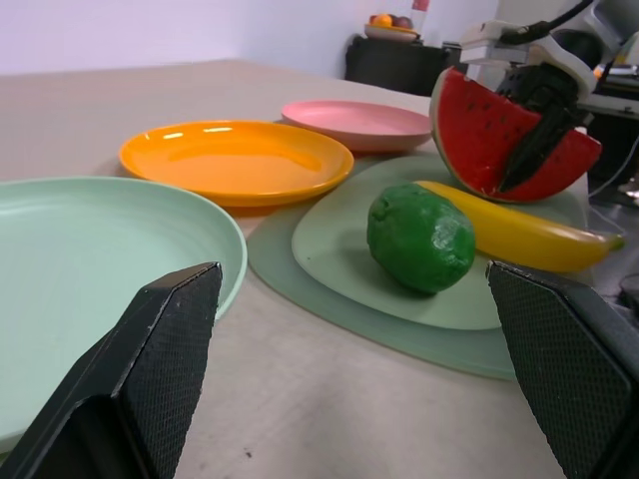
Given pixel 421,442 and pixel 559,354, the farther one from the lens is pixel 421,442.
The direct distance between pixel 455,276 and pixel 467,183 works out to 7 inches.
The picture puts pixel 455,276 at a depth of 8 inches.
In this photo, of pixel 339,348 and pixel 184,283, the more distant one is pixel 339,348.
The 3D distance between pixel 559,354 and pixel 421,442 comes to 4 inches.
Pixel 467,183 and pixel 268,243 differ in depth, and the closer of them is pixel 268,243.
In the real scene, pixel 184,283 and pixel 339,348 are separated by 5 inches, point to point.
